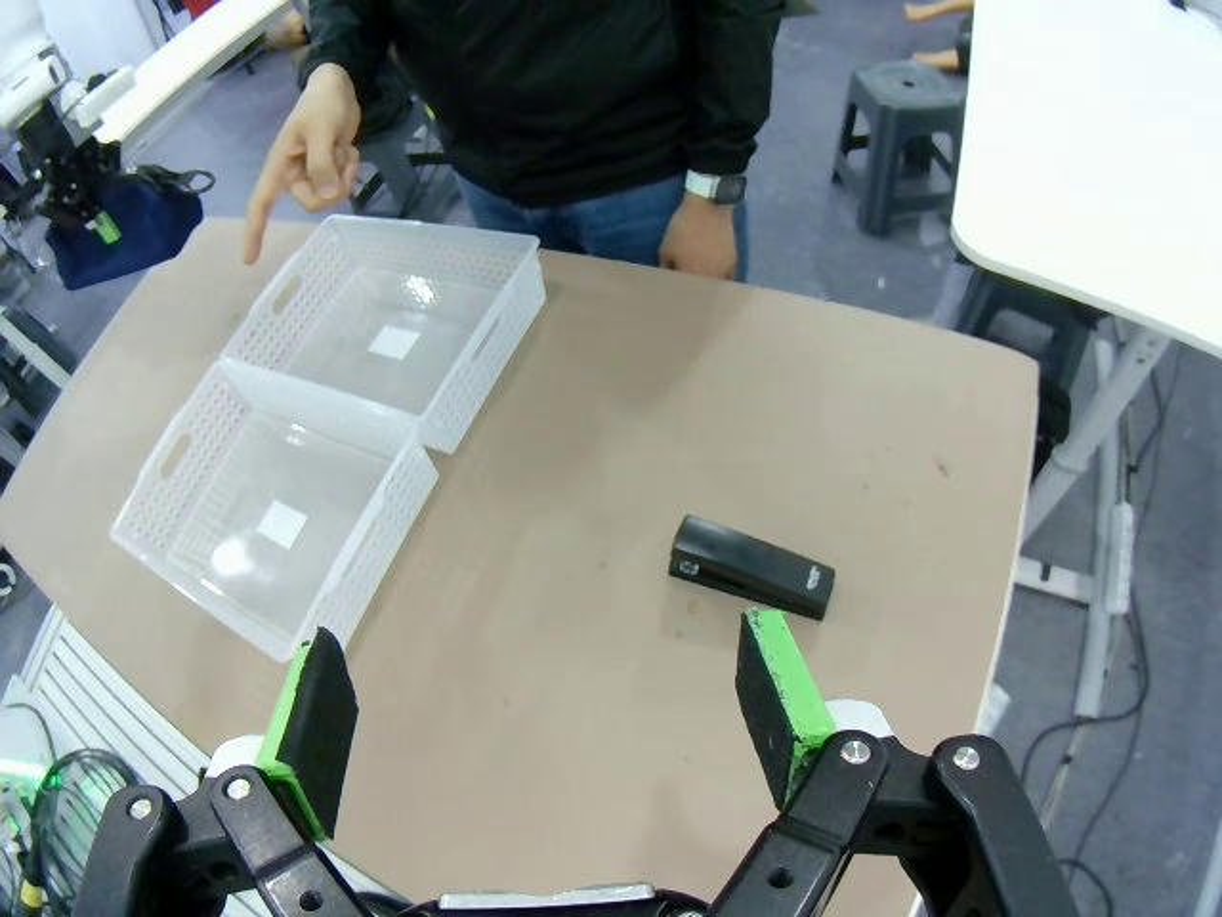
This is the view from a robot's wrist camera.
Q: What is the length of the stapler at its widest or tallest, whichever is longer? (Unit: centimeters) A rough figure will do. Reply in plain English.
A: My estimate is 11 centimeters.
